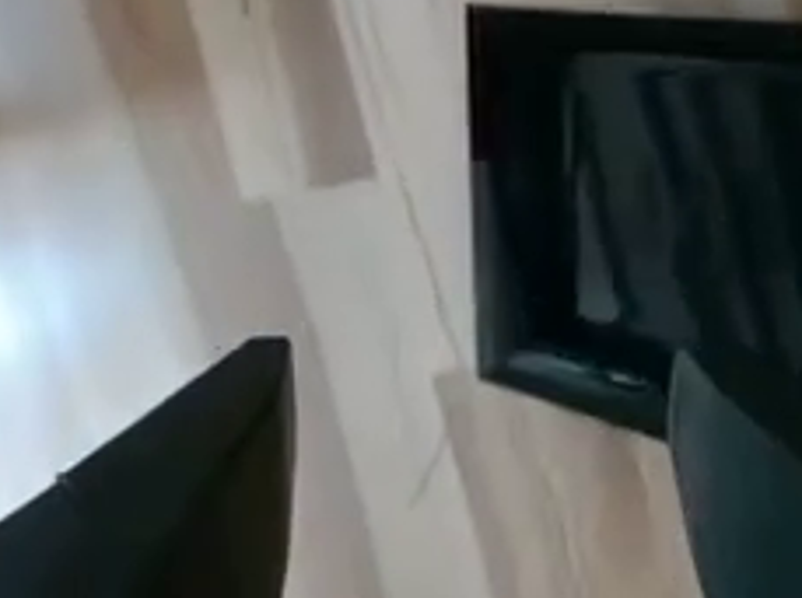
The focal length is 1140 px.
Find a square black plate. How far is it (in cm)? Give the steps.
Location: (663, 127)
Endpoints: (650, 431), (672, 19)
Span in the image = sqrt((672 - 650)^2 + (431 - 19)^2) = 413 px
Physical span ≈ 6.0 cm
Distance from the camera = focal length * physical span / span in the image = 1140 * 6.0 / 413 = 16.6 cm
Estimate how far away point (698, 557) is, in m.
0.099
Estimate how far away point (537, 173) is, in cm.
17.8
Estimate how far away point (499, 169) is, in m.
0.179
